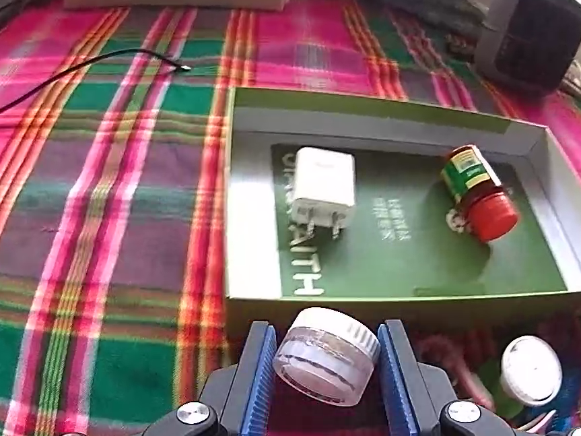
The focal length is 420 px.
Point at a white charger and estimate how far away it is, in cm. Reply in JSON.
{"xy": [324, 180], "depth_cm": 22.0}
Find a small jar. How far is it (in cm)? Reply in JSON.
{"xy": [327, 356], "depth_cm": 10.4}
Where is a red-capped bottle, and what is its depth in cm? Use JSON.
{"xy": [479, 191], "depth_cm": 23.9}
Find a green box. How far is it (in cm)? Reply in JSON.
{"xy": [411, 302], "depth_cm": 16.5}
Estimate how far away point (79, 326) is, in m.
0.161
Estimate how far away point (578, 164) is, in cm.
35.2
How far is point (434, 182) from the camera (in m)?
0.270
